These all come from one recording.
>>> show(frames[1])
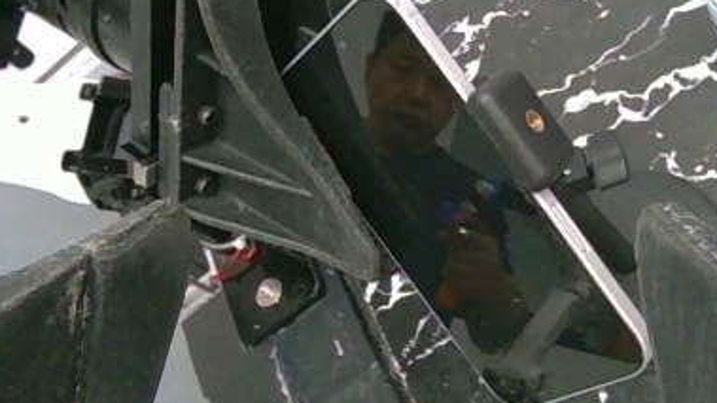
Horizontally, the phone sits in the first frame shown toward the right.
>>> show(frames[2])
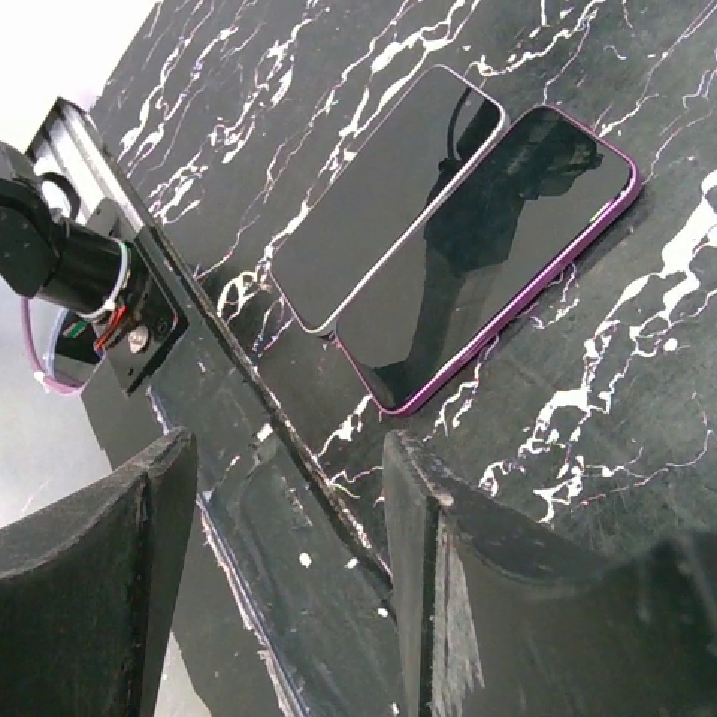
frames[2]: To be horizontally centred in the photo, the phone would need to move left.
